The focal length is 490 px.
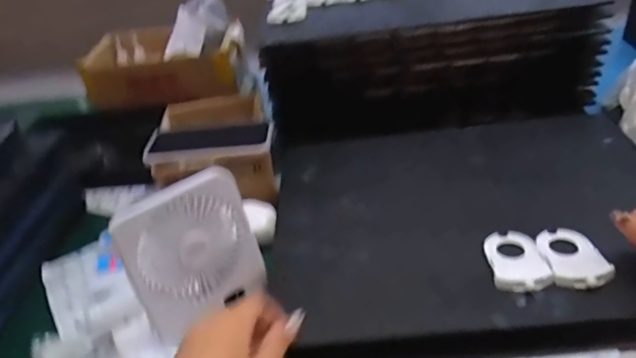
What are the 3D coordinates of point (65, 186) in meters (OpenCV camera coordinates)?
(-0.372, 0.011, 0.732)

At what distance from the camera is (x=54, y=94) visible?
1.272 meters

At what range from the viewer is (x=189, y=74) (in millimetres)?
887

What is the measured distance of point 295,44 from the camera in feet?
2.381

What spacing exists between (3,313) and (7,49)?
854 mm

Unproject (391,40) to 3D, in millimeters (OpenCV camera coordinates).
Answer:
(104, -196, 691)

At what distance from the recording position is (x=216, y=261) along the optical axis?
516 mm

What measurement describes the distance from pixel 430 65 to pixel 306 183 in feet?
0.803

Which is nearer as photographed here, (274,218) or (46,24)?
(274,218)

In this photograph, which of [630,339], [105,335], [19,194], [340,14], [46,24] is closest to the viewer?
[630,339]

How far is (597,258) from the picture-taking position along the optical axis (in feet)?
1.587

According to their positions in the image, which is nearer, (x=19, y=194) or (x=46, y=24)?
(x=19, y=194)

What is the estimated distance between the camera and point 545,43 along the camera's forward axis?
0.673m

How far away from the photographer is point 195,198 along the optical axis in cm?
48.8

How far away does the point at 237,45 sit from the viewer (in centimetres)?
97.3

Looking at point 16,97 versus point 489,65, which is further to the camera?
point 16,97

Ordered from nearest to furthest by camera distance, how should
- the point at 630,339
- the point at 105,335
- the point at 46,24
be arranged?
1. the point at 630,339
2. the point at 105,335
3. the point at 46,24

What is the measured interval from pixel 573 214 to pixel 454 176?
13.8 cm

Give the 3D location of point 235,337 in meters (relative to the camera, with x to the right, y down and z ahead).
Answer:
(-0.054, 0.105, 0.326)

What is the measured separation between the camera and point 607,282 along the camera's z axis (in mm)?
469

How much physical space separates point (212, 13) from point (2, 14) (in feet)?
1.768

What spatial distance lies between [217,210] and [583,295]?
0.373 metres

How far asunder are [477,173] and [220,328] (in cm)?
38.9
